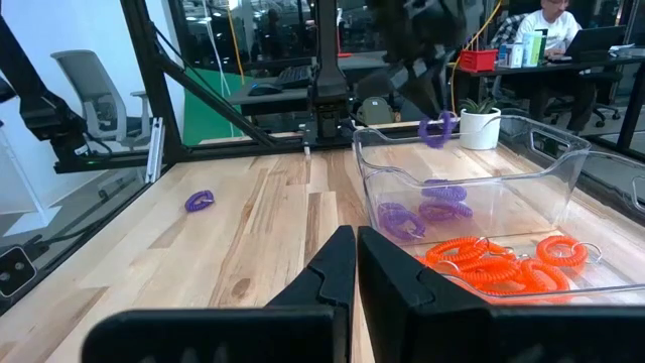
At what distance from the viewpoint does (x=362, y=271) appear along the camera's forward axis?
93 millimetres

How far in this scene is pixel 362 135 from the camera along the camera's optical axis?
76.3 centimetres

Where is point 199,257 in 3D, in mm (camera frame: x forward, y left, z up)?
(407, 159, -93)

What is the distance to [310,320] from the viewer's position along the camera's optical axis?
3.5 cm

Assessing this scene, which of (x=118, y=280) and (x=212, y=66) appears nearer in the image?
(x=118, y=280)

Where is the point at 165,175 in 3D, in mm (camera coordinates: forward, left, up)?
(680, 334, 15)

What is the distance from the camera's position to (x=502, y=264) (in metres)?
0.328

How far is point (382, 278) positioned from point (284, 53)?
3663 millimetres

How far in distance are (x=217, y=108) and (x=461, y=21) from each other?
21.00 inches

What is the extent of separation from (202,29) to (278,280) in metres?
3.696

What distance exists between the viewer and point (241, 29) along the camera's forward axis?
3.365 m

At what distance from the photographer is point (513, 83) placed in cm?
268.3

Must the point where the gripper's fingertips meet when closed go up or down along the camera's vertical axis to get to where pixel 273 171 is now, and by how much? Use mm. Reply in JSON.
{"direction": "up", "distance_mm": 41}

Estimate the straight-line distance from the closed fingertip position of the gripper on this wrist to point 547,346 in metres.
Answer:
0.075

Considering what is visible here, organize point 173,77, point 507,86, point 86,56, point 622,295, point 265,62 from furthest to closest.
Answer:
point 265,62 > point 507,86 > point 86,56 > point 173,77 > point 622,295

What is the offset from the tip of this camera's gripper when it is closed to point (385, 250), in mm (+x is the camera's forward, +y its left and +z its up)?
(-24, -5, 1)

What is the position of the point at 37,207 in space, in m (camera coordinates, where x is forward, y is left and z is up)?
(2.325, 2.071, -0.171)

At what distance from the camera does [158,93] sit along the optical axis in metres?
0.687

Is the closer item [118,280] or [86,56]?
[118,280]

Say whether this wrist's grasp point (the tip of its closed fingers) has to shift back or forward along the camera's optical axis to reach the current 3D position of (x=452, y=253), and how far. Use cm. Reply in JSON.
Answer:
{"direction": "forward", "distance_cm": 25.4}

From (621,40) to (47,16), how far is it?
4.226 meters

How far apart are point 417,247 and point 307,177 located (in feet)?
0.912

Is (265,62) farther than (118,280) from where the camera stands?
Yes

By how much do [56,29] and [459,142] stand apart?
318.5 cm

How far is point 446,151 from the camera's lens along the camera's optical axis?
2.245 ft

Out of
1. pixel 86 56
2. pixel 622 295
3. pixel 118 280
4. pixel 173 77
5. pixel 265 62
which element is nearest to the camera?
pixel 622 295

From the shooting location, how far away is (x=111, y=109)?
2.562 meters
